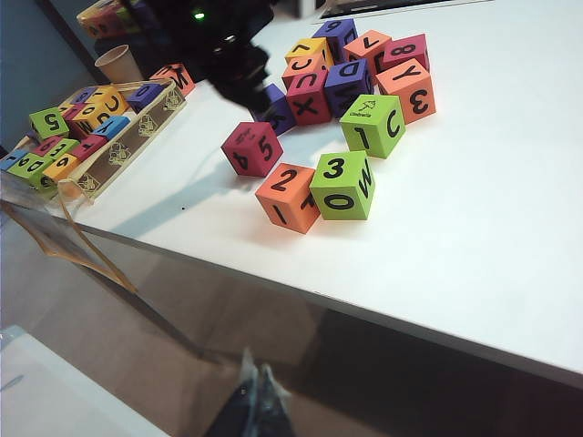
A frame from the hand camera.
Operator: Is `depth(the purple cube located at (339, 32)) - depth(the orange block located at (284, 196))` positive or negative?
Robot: positive
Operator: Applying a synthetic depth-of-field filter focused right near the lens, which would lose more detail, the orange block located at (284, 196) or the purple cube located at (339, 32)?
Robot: the purple cube
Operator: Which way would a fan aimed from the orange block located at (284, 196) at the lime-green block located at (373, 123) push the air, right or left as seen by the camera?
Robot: right
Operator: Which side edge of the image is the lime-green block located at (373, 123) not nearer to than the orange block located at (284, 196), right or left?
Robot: left
